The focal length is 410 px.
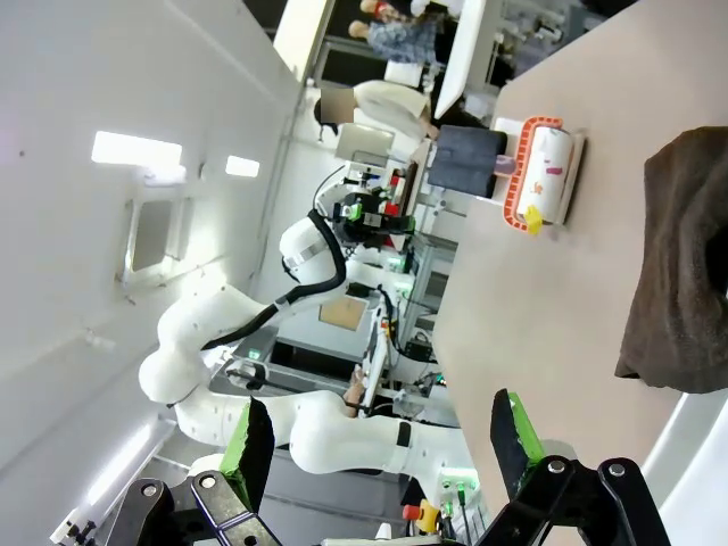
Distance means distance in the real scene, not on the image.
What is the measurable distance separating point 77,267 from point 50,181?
591 mm

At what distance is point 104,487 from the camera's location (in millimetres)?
2437

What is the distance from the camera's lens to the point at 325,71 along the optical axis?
5479mm

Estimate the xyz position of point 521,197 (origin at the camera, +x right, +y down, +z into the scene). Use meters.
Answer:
(0.178, -0.096, 0.441)

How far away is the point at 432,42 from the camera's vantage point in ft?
11.281

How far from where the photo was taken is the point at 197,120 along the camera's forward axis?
3.053 m

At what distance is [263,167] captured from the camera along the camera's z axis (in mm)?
5088

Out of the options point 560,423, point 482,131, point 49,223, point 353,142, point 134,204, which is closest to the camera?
point 560,423

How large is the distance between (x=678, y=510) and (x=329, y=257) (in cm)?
69.2

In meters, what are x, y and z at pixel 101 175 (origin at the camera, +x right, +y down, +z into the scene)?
(-1.543, -0.626, 2.051)

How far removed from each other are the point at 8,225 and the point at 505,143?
2.014 m

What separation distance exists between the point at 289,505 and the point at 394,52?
4425mm

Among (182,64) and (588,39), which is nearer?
(588,39)

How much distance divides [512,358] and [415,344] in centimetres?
177.3

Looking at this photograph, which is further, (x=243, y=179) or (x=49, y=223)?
(x=243, y=179)

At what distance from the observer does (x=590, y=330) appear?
13.09 inches

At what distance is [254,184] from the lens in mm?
4940

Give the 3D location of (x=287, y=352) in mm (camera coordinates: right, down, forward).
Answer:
(-1081, 984, 5728)

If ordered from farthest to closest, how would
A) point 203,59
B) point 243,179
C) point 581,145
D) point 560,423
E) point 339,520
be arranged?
point 243,179 → point 339,520 → point 203,59 → point 581,145 → point 560,423

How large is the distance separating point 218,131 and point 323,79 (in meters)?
2.622

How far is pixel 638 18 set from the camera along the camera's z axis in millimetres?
300

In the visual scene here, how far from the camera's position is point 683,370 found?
17.8 centimetres
